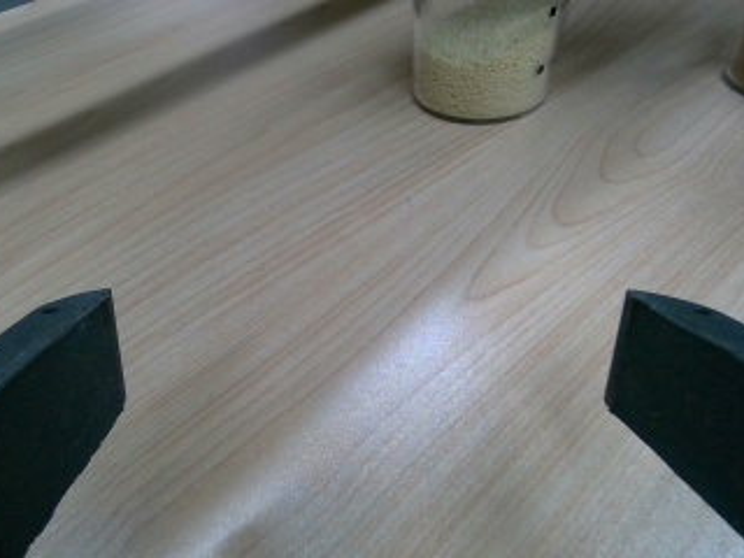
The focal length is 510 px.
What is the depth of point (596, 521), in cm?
10.5
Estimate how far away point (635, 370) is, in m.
0.08
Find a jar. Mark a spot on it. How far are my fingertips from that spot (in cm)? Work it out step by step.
Where the fingertips would meet: pixel (358, 309), depth ≈ 11.2 cm
Jar: pixel (484, 40), depth ≈ 18.8 cm
Forward = object depth - fingertip depth = 18.8 - 11.2 = 7.6 cm
Right of the fingertips ≈ 5.5 cm
Down from the fingertips ≈ -9.6 cm
Distance = √(forward² + right² + down²) = √(7.6² + 5.5² + (-9.6)²) = 13.4 cm
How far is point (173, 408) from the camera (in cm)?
13.6
